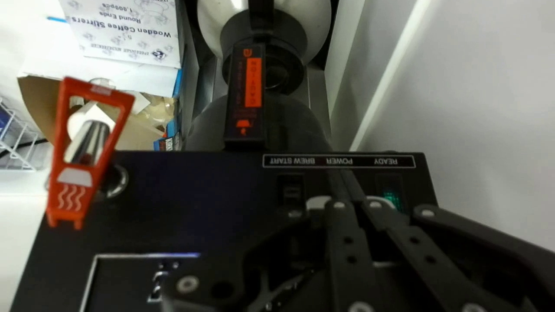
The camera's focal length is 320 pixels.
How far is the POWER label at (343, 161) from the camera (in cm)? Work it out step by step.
True span ≈ 9.6 cm
Opposite edges: (262, 161), (415, 161)
Span in pixels = 415 − 262 = 153 px
Depth = focal length × true span / span in pixels = 320 × 9.6 / 153 = 20.1 cm
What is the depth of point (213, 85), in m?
0.52
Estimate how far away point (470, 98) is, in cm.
25.6
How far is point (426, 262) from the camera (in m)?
0.09
